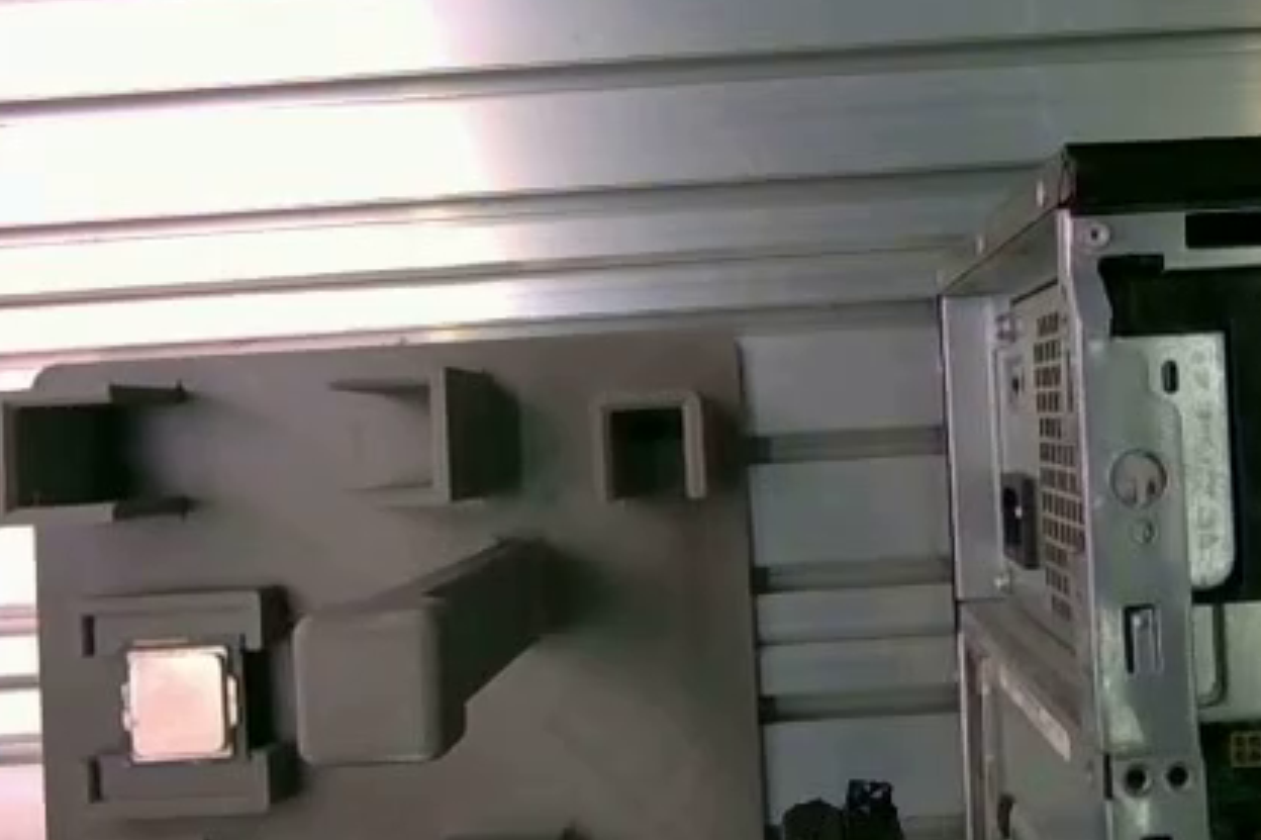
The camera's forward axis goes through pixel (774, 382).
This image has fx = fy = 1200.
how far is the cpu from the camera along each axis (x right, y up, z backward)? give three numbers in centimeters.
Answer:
(-17.6, -9.5, -35.1)
